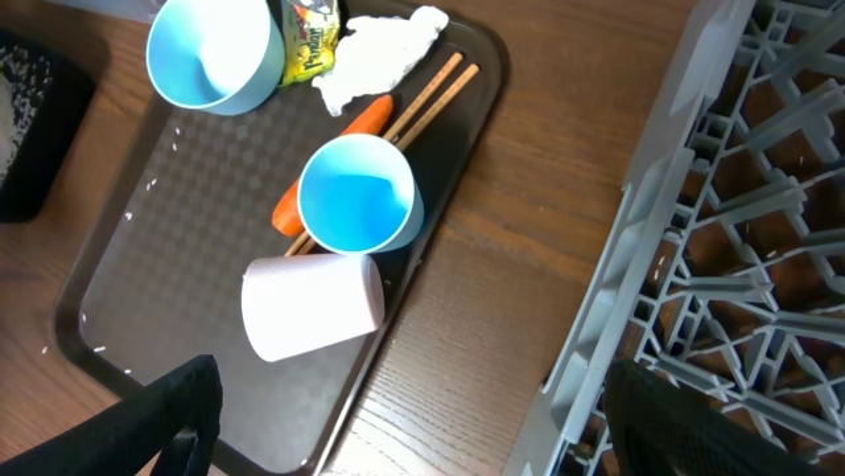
how much left or right till im lined up with the carrot seen at x=367, y=124
I need it in cm.
4.2 to the left
Tell me if the small light blue dish seen at x=215, y=45 is further right than the fingers. Answer yes or no.
No.
Tell me the along-axis distance from the gripper's tips to the carrot seen at x=367, y=124. I need it in cm. Digits only.
27.4
Which is nearer the fingertip pads, the cup seen at x=312, y=295 or the brown serving tray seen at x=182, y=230?
cup
